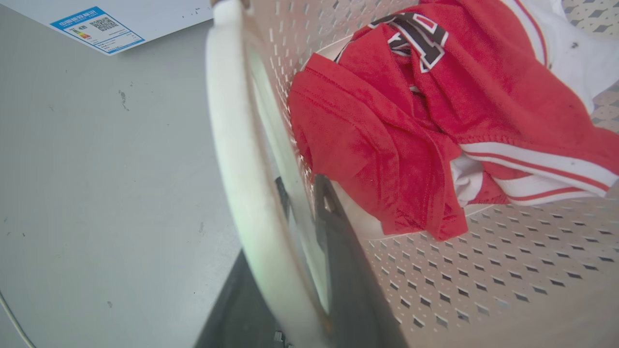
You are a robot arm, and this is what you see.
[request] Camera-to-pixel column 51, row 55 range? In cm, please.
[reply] 46.3 cm
